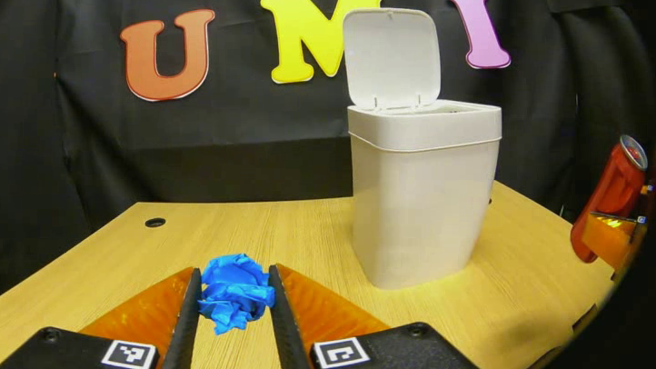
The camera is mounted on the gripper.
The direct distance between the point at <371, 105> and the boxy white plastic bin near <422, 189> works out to 21 cm.
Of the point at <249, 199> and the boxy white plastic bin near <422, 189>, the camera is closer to the boxy white plastic bin near <422, 189>.
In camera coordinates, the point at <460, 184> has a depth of 34 cm.
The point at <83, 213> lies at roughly 70 cm from the camera.
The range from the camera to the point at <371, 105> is 48 cm.
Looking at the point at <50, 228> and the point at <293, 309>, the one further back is the point at <50, 228>.
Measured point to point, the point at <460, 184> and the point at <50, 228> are 102 cm apart.
